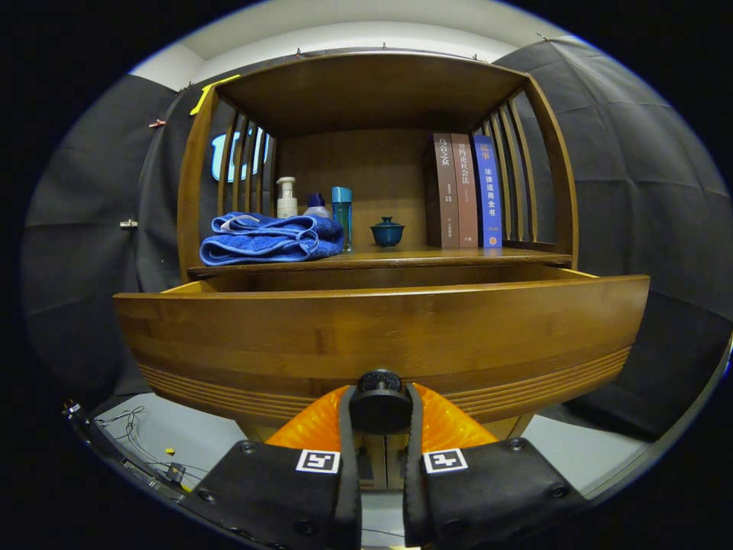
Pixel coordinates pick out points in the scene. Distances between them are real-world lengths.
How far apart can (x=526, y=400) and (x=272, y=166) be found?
71.1 cm

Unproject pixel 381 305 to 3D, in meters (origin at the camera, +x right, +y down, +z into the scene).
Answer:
(0.009, 0.020, 0.145)

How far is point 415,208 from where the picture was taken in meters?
0.585

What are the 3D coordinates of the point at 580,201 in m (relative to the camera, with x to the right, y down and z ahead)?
(0.719, -0.304, 0.580)

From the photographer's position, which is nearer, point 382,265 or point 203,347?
point 203,347

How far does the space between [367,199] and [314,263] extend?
37.6cm

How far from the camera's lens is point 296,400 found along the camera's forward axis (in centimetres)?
15.6

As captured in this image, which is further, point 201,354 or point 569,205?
point 569,205

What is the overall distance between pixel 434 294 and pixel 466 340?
4.2cm

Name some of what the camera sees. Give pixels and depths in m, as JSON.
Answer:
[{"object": "pump bottle", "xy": [286, 198], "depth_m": 0.474}, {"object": "folded blue towel", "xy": [270, 238], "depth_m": 0.288}, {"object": "teal bottle", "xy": [342, 214], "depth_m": 0.468}, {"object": "small lidded cup", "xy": [387, 231], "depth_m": 0.490}]

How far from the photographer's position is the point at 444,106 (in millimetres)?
406

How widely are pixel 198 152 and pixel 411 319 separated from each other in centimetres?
38.6

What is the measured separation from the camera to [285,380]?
0.155 meters

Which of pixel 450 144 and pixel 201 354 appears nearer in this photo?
pixel 201 354

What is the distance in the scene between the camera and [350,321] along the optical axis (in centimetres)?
14.7

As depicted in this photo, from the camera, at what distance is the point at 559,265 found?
0.263m

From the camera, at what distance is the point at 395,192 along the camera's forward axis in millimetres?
580

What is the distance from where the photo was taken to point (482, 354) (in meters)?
0.147
